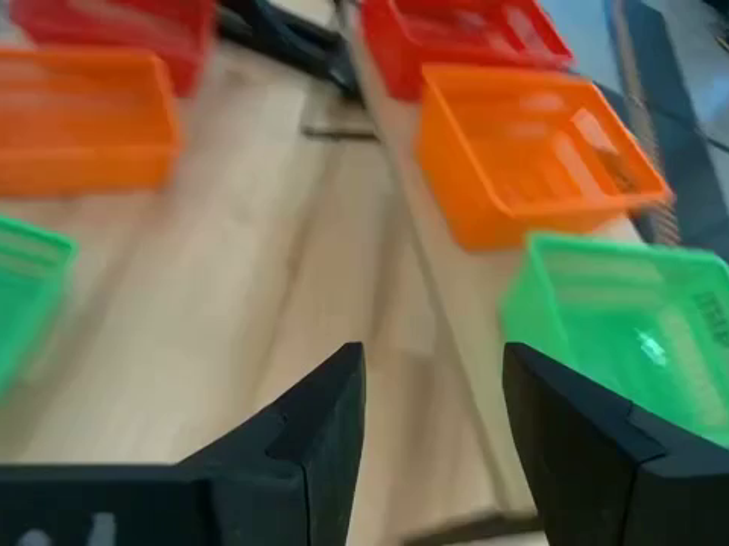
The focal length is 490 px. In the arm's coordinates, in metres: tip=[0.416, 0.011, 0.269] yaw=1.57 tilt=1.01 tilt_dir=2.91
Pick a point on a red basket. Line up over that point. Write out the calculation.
Red basket: pixel (497, 32)
Going straight down, the gripper lands at: (267, 531)
Gap right in the image ≈ 0.121 m
Gap up in the image ≈ 0.390 m
Image right, in the arm's axes = (cos(yaw), sin(yaw)) = (cos(1.57), sin(1.57)) = (0.001, 1.000)
Image up, in the arm's axes = (-sin(yaw), cos(yaw)) = (-1.000, 0.001)
Move = gap right × image right + gap up × image up = 0.121 × (0.001, 1.000) + 0.390 × (-1.000, 0.001) = (-0.390, 0.121) m
Target = tip + move = (0.416, 0.011) + (-0.390, 0.121) = (0.026, 0.132) m
Distance to move = √((-0.390)² + 0.121²) = 0.408 m
Lined up before the move (within 0.02 m)? 0.408 ≥ 0.02, so no
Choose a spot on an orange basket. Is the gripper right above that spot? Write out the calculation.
Orange basket: pixel (535, 161)
Going straight down, the gripper lands at: (267, 531)
Gap right in the image ≈ 0.151 m
Gap up in the image ≈ 0.254 m
Image right, in the arm's axes = (cos(yaw), sin(yaw)) = (cos(1.57), sin(1.57)) = (0.001, 1.000)
Image up, in the arm's axes = (-sin(yaw), cos(yaw)) = (-1.000, 0.001)
Move = gap right × image right + gap up × image up = 0.151 × (0.001, 1.000) + 0.254 × (-1.000, 0.001) = (-0.254, 0.151) m
Target = tip + move = (0.416, 0.011) + (-0.254, 0.151) = (0.162, 0.162) m
Distance to move = √((-0.254)² + 0.151²) = 0.295 m
Lined up (within 0.02 m)? 0.295 ≥ 0.02, so no
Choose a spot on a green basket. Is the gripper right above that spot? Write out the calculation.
Green basket: pixel (632, 310)
Going straight down, the gripper lands at: (267, 531)
Gap right in the image ≈ 0.204 m
Gap up in the image ≈ 0.126 m
Image right, in the arm's axes = (cos(yaw), sin(yaw)) = (cos(1.57), sin(1.57)) = (0.001, 1.000)
Image up, in the arm's axes = (-sin(yaw), cos(yaw)) = (-1.000, 0.001)
Move = gap right × image right + gap up × image up = 0.204 × (0.001, 1.000) + 0.126 × (-1.000, 0.001) = (-0.126, 0.204) m
Target = tip + move = (0.416, 0.011) + (-0.126, 0.204) = (0.290, 0.215) m
Distance to move = √((-0.126)² + 0.204²) = 0.240 m
Lined up (within 0.02 m)? 0.240 ≥ 0.02, so no
